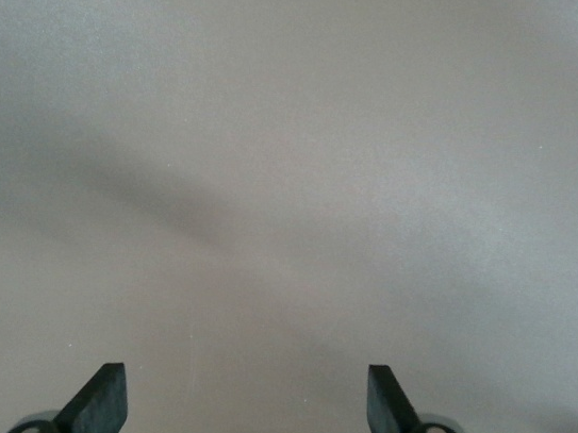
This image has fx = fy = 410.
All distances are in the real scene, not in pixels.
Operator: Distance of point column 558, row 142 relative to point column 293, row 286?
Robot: approx. 21.0 centimeters
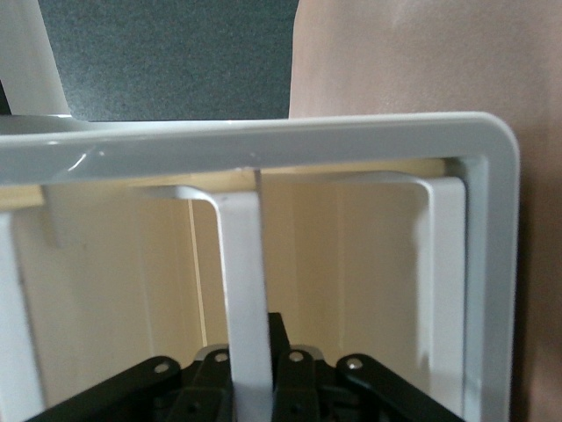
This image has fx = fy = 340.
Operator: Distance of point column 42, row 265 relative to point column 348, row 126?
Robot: approx. 10.1 centimeters
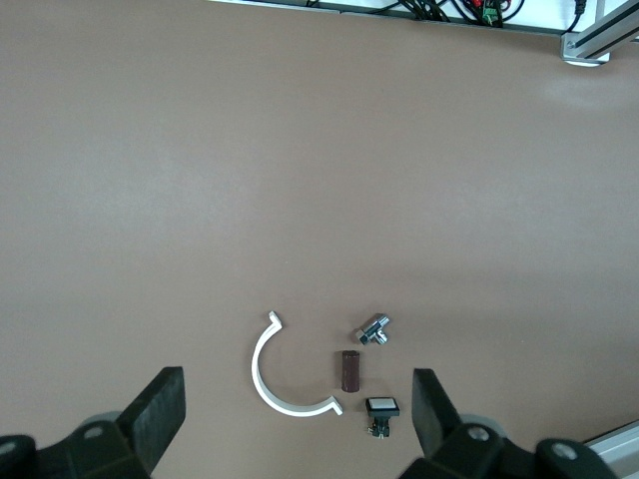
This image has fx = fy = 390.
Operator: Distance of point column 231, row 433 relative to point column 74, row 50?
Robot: approx. 65.4 centimeters
